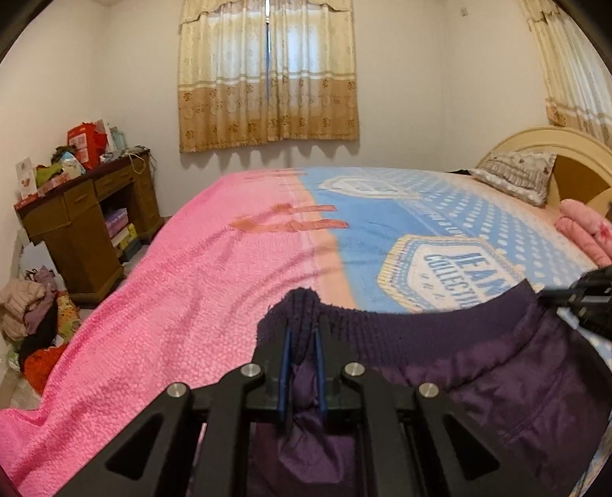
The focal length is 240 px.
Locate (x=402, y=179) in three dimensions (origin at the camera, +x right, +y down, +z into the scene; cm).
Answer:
(43.5, -31.6, 99.5)

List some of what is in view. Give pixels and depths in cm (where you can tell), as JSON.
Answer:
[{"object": "purple garment", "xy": [506, 387]}, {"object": "dark knit band", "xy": [428, 332]}, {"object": "wooden desk", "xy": [88, 221]}, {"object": "bed cover", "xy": [191, 307], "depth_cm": 30.0}]

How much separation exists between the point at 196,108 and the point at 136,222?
1.012 meters

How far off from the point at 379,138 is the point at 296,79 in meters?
0.847

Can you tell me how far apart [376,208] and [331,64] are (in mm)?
1573

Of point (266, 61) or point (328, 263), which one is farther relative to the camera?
point (266, 61)

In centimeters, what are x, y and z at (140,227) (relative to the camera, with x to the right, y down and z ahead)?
(-130.1, -18.3, 157.9)

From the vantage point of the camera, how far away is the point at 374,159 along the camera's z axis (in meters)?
1.928

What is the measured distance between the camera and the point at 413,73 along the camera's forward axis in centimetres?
158.7

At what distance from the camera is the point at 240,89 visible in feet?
4.928

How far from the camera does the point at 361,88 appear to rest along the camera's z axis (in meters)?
1.636

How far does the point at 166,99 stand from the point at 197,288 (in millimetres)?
1973

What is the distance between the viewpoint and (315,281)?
37.0cm

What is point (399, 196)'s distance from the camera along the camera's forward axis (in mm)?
754

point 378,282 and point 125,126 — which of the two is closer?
point 378,282

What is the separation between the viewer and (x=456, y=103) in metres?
1.605

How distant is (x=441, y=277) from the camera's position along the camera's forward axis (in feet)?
1.212
